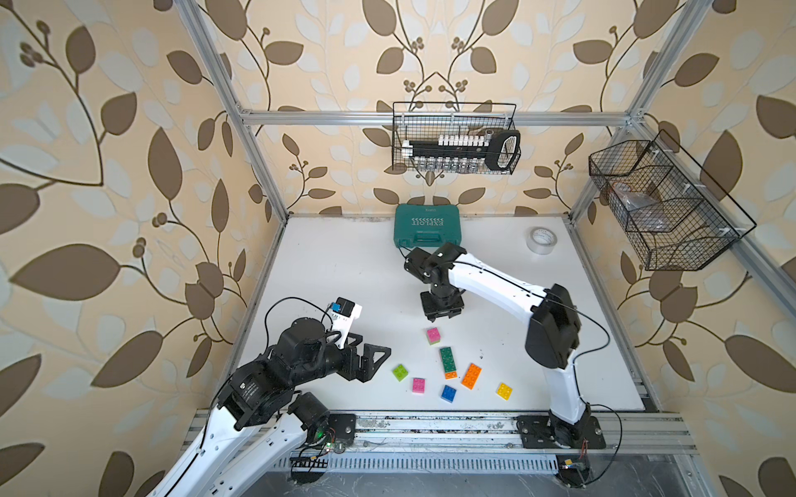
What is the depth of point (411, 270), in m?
0.73
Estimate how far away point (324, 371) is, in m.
0.55
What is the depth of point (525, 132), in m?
0.98
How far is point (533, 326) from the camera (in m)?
0.50
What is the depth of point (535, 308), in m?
0.51
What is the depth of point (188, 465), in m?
0.43
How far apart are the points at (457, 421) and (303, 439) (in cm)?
37.4
